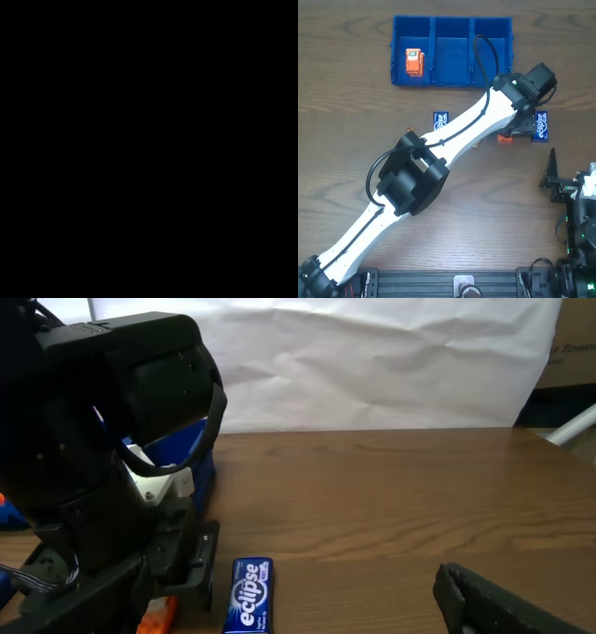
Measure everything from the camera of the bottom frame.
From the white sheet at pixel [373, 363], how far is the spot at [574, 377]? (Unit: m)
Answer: 0.464 m
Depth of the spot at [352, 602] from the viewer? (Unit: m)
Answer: 0.281 m
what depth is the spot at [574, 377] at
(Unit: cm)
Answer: 64.8 cm
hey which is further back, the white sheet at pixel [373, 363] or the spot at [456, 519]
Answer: the white sheet at pixel [373, 363]
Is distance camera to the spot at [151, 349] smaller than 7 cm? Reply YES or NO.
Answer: NO
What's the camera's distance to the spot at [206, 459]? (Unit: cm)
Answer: 41.9 cm
